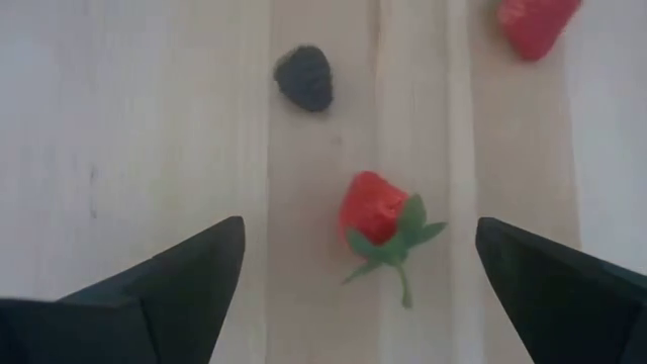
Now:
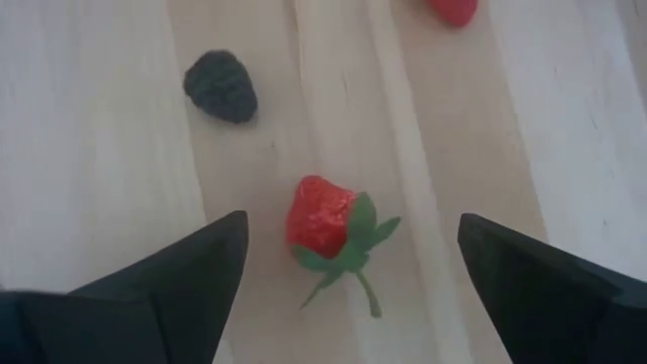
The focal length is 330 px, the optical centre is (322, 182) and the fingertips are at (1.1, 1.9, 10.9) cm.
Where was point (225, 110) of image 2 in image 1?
[305, 99]
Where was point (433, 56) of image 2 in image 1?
[501, 83]
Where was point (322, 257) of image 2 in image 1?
[371, 243]
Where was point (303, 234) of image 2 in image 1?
[357, 219]
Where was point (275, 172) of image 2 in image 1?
[338, 163]
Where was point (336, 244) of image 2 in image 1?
[386, 233]
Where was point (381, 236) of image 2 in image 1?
[425, 236]
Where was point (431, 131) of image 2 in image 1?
[484, 149]
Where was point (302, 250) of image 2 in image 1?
[354, 233]
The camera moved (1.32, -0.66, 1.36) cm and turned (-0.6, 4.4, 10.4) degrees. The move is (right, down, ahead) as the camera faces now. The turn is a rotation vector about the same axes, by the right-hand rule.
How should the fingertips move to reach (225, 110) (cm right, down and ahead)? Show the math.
Match in image 1: (305, 99)
Lens distortion: small
With the camera's turn undone = (305, 99) rotated by (0.6, -4.4, -10.4) degrees = (264, 101)
Parallax in x = 264 − 225 = 39 px
Pixels from centre = 264 − 322 = -58 px
Depth = (focal length × move right − pixels from centre × move ahead) ÷ parallax = (330 × 1.32 − (-58) × 1.36) ÷ 39 = (435.6 − (-78.88)) ÷ 39 = 514.48 ÷ 39 = 13.2 cm
Right of the camera = (x − centre x) × depth ÷ focal length = (225 − 322) × 13.2 ÷ 330 = -3.9 cm
Down from the camera = (y − centre y) × depth ÷ focal length = (110 − 182) × 13.2 ÷ 330 = -2.9 cm
Offset = (right, down, depth) − fingertips = (-3.9, -2.9, 13.2) − (1.1, 1.9, 10.9) = (-5.0, -4.8, 2.3) cm
If I closed now, would that point be between the fingertips? no
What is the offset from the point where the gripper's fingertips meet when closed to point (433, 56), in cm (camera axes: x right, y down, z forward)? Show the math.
Match in image 1: (501, 83)
Lens distortion: small
With the camera's turn undone = (501, 83) rotated by (0.6, -4.4, -10.4) degrees = (450, 55)
Parallax in x = 450 − 433 = 17 px
Pixels from centre = 450 − 322 = 128 px
Depth = (focal length × move right − pixels from centre × move ahead) ÷ parallax = (330 × 1.32 − 128 × 1.36) ÷ 17 = (435.6 − 174.08) ÷ 17 = 261.52 ÷ 17 = 15.4 cm
Right of the camera = (x − centre x) × depth ÷ focal length = (433 − 322) × 15.4 ÷ 330 = 5.2 cm
Down from the camera = (y − centre y) × depth ÷ focal length = (56 − 182) × 15.4 ÷ 330 = -5.9 cm
Offset = (right, down, depth) − fingertips = (5.2, -5.9, 15.4) − (1.1, 1.9, 10.9) = (4.1, -7.8, 4.5) cm
If I closed now, would that point be between the fingertips? no
